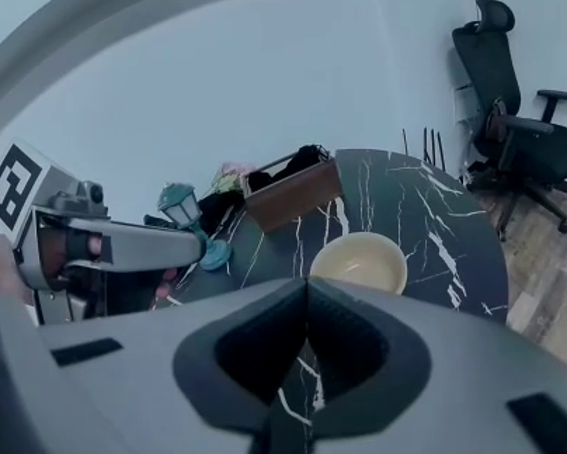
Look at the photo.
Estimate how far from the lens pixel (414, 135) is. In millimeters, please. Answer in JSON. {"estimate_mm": 899}
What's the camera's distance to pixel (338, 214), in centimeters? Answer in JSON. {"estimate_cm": 42.3}
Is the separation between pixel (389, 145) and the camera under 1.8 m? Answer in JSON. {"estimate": true}
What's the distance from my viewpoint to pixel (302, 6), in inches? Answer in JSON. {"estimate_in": 19.5}
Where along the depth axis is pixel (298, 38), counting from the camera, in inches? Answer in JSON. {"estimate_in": 22.0}
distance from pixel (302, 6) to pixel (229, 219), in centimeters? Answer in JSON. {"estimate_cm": 78.1}
